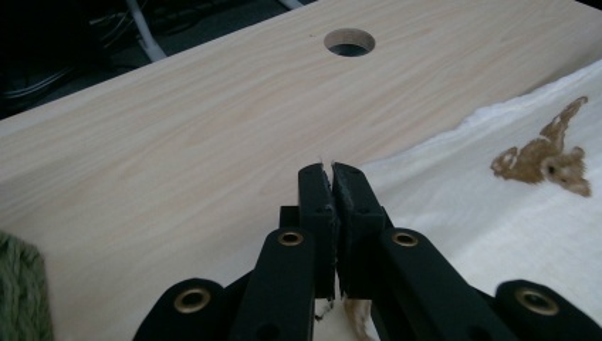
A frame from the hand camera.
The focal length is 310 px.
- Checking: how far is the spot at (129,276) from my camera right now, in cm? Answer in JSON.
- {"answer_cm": 17.0}
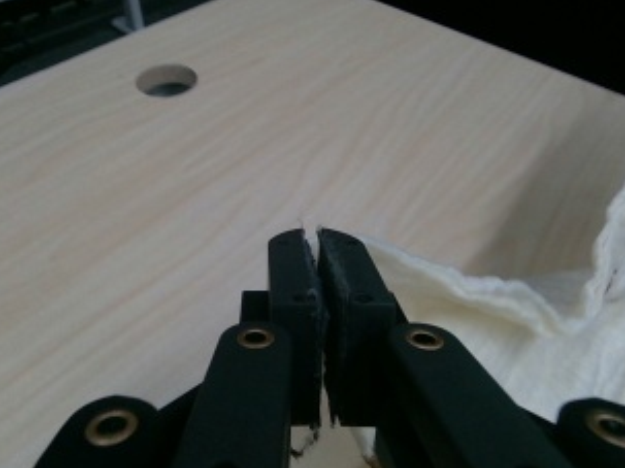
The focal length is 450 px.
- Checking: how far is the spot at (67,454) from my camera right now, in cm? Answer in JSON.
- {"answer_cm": 5.0}
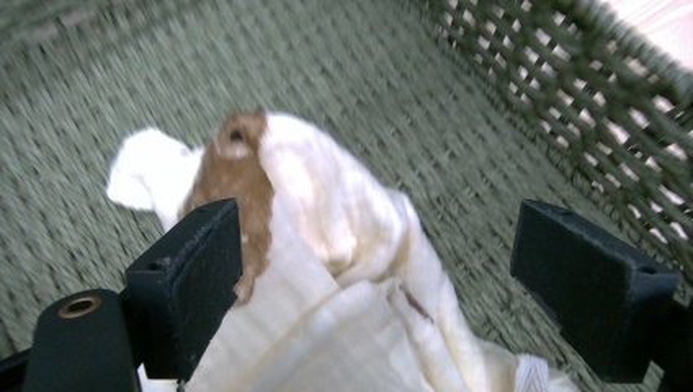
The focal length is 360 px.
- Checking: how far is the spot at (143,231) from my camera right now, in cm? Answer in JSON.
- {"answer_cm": 16.7}
